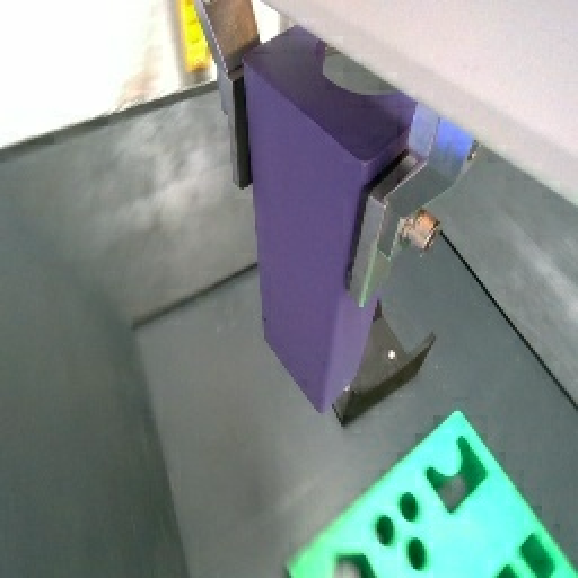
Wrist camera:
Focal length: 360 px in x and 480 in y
(1) Which is the far one, the point at 249,204 or the point at 30,400?
Solution: The point at 249,204 is the more distant one.
(2) Am I right that the point at 238,55 is closer to the camera than the point at 305,547, or not? Yes or no?
Solution: yes
(3) Please report the distance between the lens and the point at 238,260.
Solution: Its depth is about 53.2cm.
